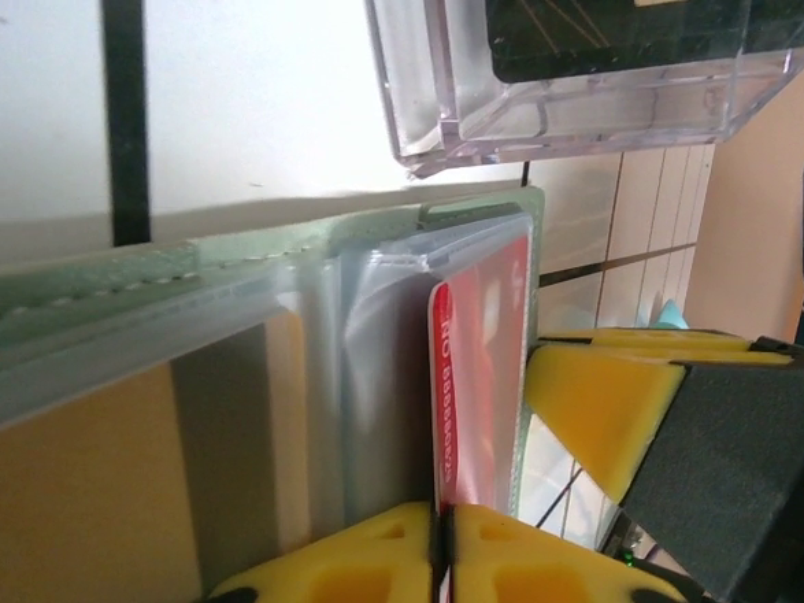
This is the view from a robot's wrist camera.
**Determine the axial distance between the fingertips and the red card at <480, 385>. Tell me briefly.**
Roughly 1.6 cm ahead of the tips.

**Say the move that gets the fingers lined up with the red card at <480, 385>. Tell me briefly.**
Roughly 0.7 cm right and 1.9 cm up.

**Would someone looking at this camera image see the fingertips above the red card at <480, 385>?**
No.

